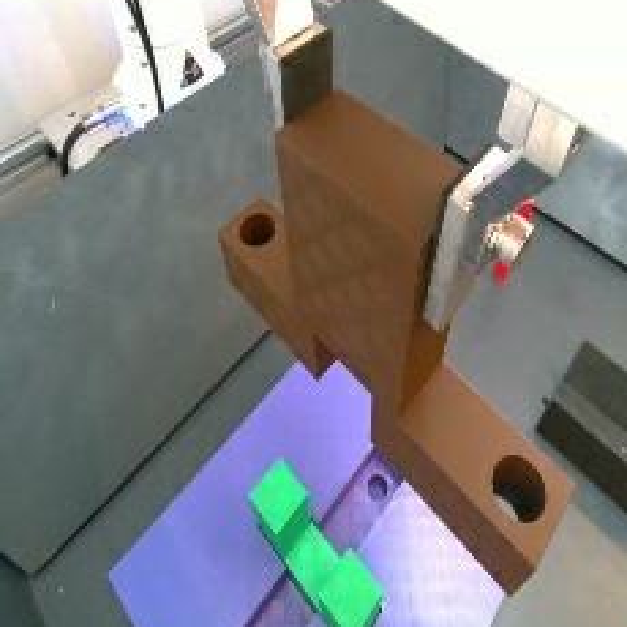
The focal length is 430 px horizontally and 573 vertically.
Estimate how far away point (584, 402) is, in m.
0.447
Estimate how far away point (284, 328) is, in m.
0.225
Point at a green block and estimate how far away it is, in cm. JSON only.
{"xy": [279, 500], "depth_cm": 29.9}
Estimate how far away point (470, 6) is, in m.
0.073
